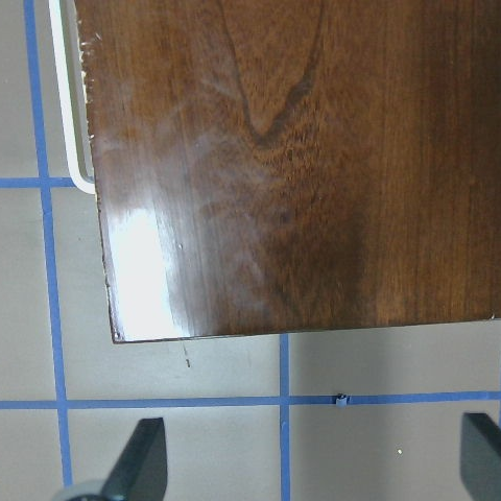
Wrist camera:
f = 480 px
(1) Must the end effector translate rightward to align with the handle? (Y/N)
Solution: N.
(2) In the wrist camera's image, what's the vertical gap between the handle and the gripper's pointing direction?
Solution: Up by 14.7 cm.
(3) How deep is the handle relative to the fingertips, in the gripper's pointing direction?
Solution: 20.2 cm.
